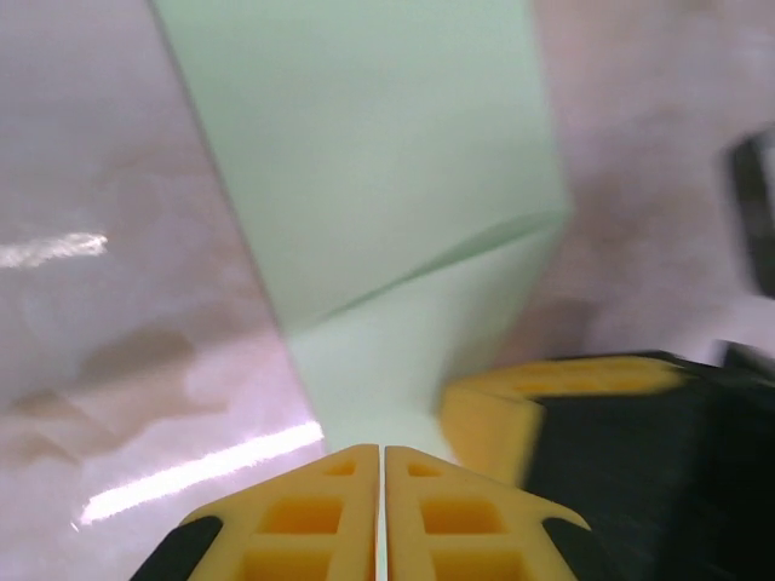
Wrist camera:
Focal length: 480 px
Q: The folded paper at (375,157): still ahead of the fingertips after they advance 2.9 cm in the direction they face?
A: yes
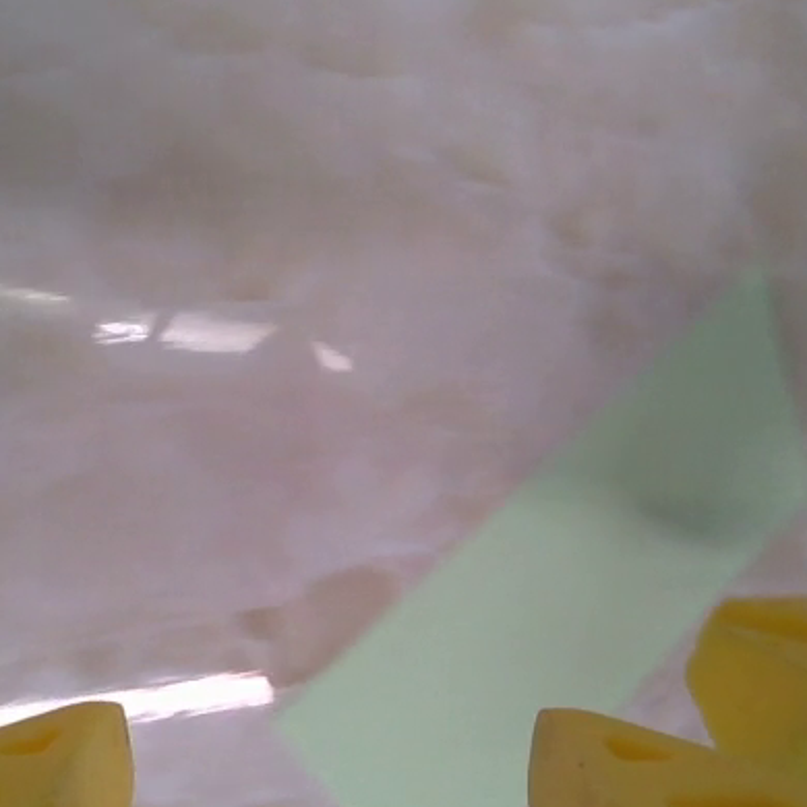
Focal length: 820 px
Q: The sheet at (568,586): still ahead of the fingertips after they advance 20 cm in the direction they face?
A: no
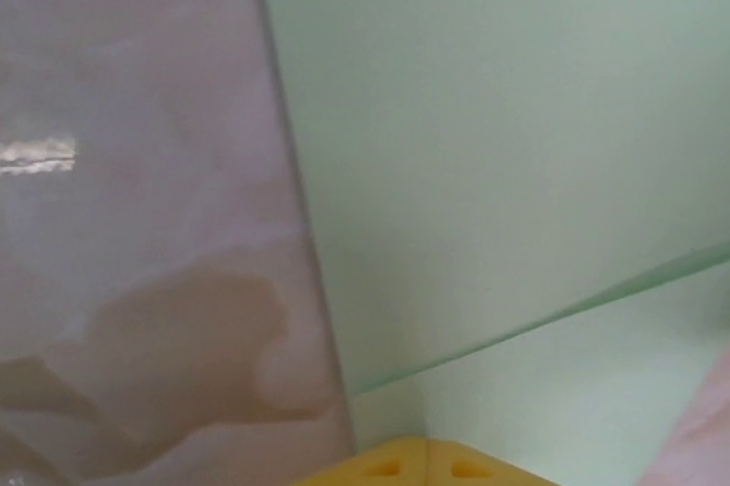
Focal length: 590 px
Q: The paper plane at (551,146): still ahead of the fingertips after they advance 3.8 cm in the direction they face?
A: no
